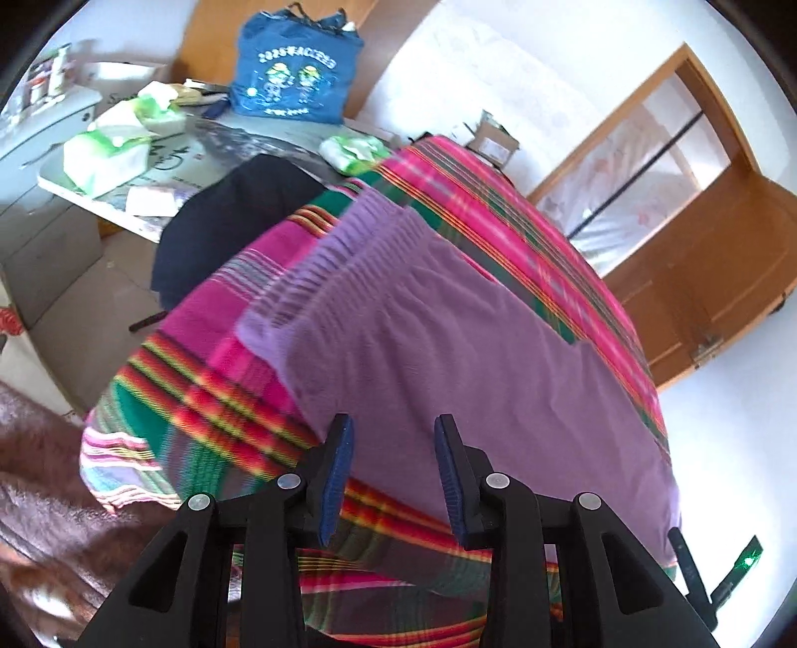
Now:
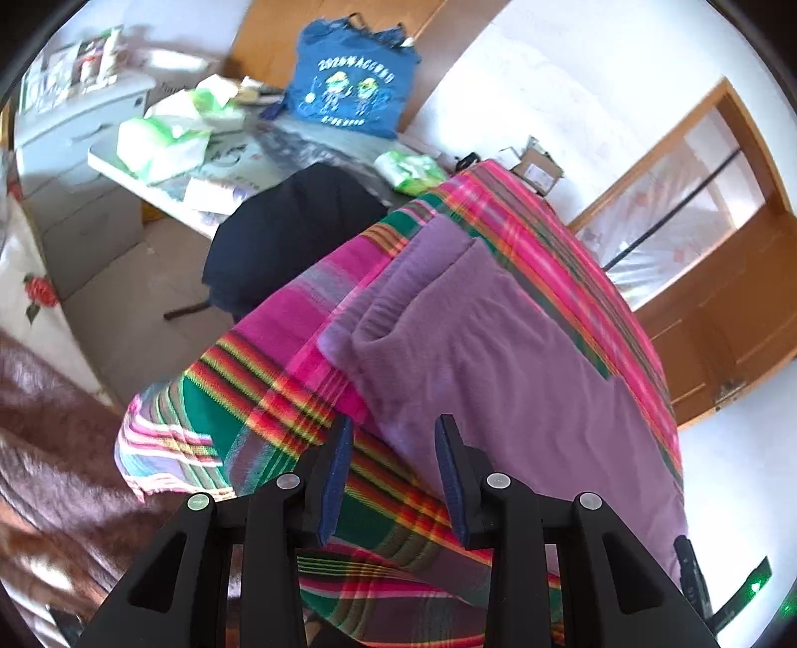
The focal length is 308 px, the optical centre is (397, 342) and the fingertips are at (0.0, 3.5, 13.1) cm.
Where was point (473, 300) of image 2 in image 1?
[404, 272]
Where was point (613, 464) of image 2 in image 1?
[587, 432]
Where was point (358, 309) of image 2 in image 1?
[276, 293]
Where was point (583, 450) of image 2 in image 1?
[548, 421]
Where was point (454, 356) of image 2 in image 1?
[384, 333]
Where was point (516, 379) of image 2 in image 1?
[461, 352]
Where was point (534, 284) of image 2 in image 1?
[487, 254]
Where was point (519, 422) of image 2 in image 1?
[468, 397]
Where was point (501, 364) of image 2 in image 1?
[441, 337]
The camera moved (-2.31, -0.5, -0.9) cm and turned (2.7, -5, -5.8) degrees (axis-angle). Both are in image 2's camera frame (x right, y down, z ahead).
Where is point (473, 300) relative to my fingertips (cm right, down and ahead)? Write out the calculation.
In image 1: (404, 272)
Lens distortion: small
With the camera's turn undone = (404, 272) rotated by (-2.7, 5, 5.8) degrees = (437, 289)
Shift in x = 437 − 473 = -36 px
Pixels from centre = 437 − 397 = 40 px
Depth = (focal length × move right − pixels from centre × move ahead) / shift = (308 × (-2.31) − 40 × (-0.9)) / (-36) = (-711.48 − (-36)) / (-36) = -675.48 / (-36) = 18.8 cm
Right of the camera ≈ 4.8 cm
Down from the camera ≈ -2.6 cm
Offset = (right, down, depth) − fingertips = (4.8, -2.6, 18.8) − (0.0, 3.5, 13.1) = (4.8, -6.1, 5.7) cm
Would the fingertips close on that exact spot? no
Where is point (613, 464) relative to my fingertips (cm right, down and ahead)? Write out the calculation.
In image 1: (587, 432)
Lens distortion: too large to triangulate
Depth ≈ 22.1 cm
Right of the camera ≈ 20.5 cm
Down from the camera ≈ 11.5 cm
Offset = (right, down, depth) − fingertips = (20.5, 11.5, 22.1) − (0.0, 3.5, 13.1) = (20.5, 8.0, 9.0) cm
Would the fingertips close on that exact spot? no
